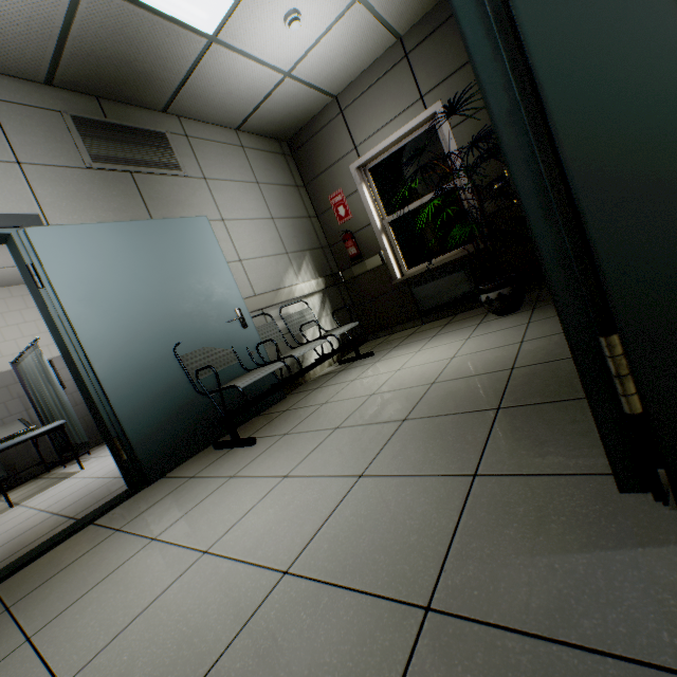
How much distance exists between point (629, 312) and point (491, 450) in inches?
30.2

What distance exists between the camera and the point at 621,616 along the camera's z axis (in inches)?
24.6

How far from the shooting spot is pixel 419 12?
365cm

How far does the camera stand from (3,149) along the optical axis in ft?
8.07

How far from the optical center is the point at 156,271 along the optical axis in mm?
2922

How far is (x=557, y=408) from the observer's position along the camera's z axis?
137 centimetres

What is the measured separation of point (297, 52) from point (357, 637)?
4.58 metres

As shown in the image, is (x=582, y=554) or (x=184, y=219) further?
(x=184, y=219)

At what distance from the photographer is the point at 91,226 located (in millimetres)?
2646

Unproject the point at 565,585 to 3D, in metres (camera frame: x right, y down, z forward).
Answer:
(0.48, 0.52, 0.72)

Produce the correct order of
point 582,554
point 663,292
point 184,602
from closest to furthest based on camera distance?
point 663,292 < point 582,554 < point 184,602

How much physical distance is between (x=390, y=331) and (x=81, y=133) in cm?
409

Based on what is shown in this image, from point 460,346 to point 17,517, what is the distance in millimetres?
4569

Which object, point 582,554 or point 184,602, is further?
point 184,602

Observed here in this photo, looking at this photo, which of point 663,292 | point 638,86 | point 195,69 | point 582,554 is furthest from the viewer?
point 195,69

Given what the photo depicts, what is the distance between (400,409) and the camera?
2.04 meters

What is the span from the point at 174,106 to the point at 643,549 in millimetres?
4676

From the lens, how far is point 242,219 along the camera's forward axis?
4.07 m

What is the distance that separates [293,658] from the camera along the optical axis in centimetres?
80

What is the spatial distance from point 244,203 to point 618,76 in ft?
13.5

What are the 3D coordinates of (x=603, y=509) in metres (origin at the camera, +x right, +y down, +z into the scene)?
(0.67, 0.43, 0.85)

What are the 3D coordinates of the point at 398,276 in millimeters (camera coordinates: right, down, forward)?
(855, -885, 4840)

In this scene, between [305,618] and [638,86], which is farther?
[305,618]
